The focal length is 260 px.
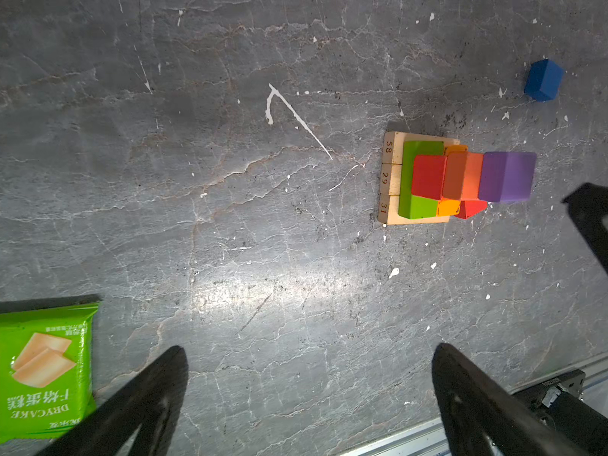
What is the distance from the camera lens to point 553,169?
0.311m

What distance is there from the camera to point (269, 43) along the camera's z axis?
17.1 centimetres

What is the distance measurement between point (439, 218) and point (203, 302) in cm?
22.0

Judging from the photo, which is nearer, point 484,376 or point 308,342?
point 484,376

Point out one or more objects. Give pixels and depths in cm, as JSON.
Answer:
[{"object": "tower", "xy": [440, 178], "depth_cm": 17.6}]

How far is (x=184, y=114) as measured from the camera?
6.50 inches

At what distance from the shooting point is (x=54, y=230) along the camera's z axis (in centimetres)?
15.8

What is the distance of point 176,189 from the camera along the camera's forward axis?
0.174m

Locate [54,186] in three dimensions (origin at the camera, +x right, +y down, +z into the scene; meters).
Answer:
(-0.146, -0.023, 0.153)

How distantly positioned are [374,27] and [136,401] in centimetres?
24.8

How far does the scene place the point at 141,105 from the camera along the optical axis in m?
0.157

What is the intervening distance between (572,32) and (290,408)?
1.588ft

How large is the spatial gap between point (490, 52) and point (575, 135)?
191 millimetres

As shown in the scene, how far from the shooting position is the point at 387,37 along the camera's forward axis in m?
0.198

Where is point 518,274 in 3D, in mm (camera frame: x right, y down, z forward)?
(285, 57, 334)

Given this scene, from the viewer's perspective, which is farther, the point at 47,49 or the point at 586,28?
the point at 586,28

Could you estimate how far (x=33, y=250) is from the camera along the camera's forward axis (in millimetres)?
157

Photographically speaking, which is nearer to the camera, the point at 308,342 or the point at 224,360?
the point at 224,360
